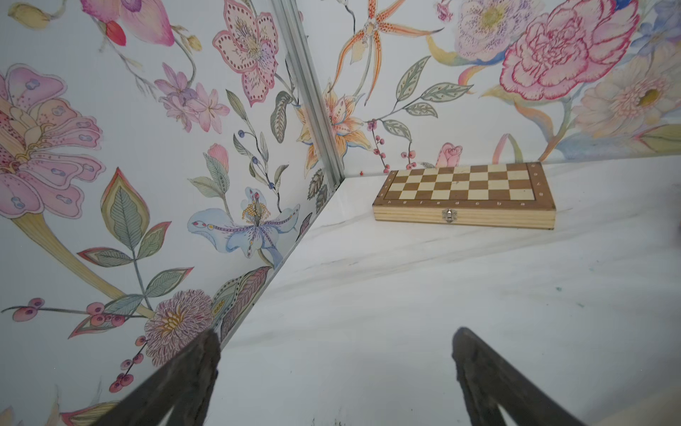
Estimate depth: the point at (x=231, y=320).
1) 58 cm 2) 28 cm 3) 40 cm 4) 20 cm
3

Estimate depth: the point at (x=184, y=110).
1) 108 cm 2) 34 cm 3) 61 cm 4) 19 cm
2

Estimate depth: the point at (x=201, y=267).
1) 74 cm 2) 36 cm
2

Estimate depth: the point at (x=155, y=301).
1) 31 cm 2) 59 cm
1

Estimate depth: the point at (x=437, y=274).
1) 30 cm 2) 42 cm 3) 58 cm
1

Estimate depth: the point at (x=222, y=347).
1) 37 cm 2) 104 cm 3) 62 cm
1

